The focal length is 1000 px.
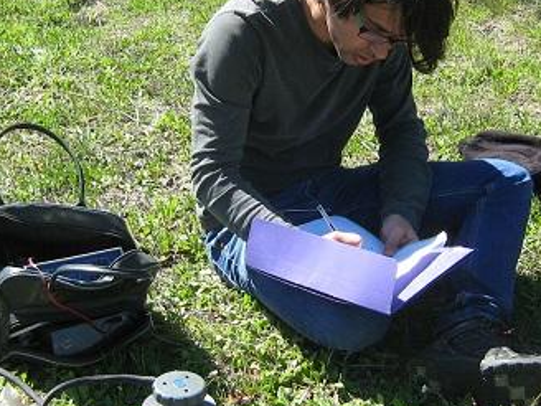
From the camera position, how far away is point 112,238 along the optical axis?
11.6 feet

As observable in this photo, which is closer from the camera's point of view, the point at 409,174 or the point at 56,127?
the point at 409,174

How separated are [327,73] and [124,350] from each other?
118 centimetres

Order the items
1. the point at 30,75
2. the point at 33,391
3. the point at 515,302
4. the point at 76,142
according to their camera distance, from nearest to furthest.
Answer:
the point at 33,391
the point at 515,302
the point at 76,142
the point at 30,75

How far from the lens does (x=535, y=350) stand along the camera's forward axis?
3499 millimetres

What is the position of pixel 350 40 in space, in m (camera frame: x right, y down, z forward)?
(0.25, -0.50, 3.10)

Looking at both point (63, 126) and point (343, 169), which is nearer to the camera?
point (343, 169)

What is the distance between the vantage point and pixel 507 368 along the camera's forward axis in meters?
2.92

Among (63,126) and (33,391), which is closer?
(33,391)

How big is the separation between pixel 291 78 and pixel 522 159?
155cm

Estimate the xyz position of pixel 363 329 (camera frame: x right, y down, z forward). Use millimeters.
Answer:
(297, 401, 3186)

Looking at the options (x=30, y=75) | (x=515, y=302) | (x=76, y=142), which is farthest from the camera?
(x=30, y=75)

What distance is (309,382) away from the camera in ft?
10.9

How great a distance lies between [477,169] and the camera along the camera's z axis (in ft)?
11.8

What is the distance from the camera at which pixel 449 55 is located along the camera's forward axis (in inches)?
247

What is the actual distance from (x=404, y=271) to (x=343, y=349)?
48 cm

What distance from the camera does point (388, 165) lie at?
365 centimetres

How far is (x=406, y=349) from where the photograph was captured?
3.47 meters

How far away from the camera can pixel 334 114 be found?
3.65m

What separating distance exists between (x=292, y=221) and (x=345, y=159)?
147 cm

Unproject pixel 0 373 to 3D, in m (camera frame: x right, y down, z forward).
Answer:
(-0.81, 0.51, 3.00)

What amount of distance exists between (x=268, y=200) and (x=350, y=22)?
0.82 meters

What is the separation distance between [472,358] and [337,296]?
485 mm
